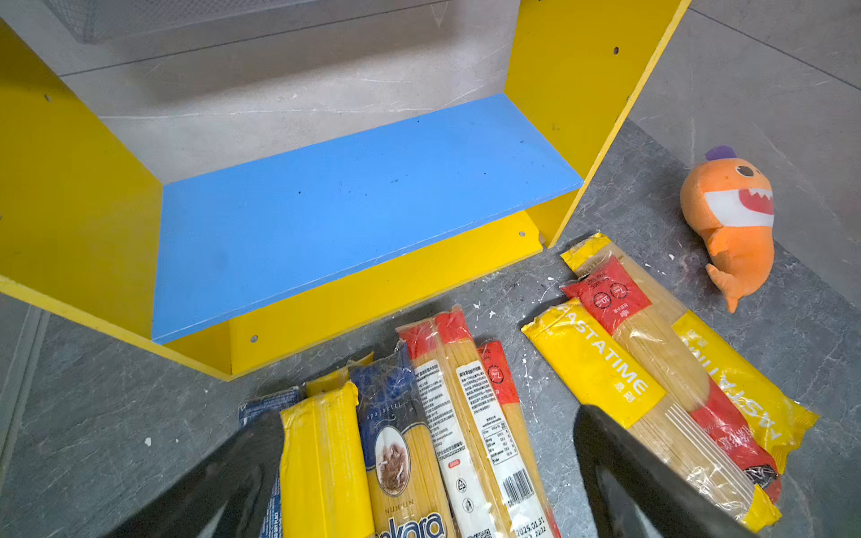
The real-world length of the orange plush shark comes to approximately 20 cm.
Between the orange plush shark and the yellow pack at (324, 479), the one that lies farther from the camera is the orange plush shark.
